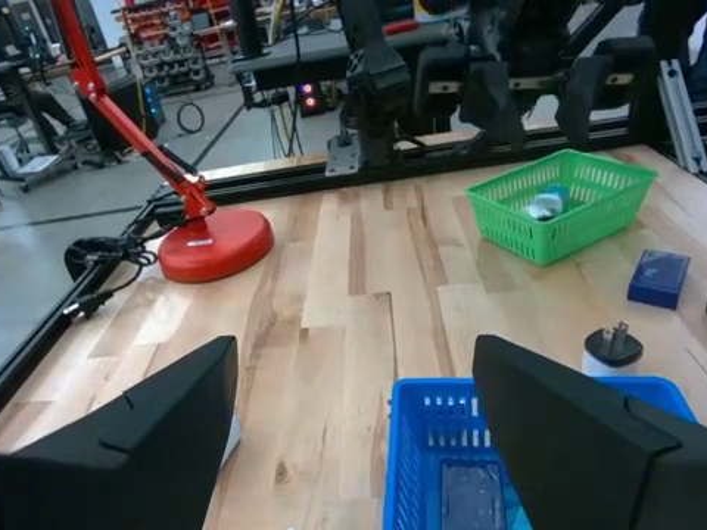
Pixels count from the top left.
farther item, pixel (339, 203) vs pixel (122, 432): pixel (339, 203)
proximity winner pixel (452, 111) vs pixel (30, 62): pixel (452, 111)
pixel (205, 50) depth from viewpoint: 5.20 meters
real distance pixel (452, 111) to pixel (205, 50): 5.55 meters
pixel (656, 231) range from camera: 0.50 meters
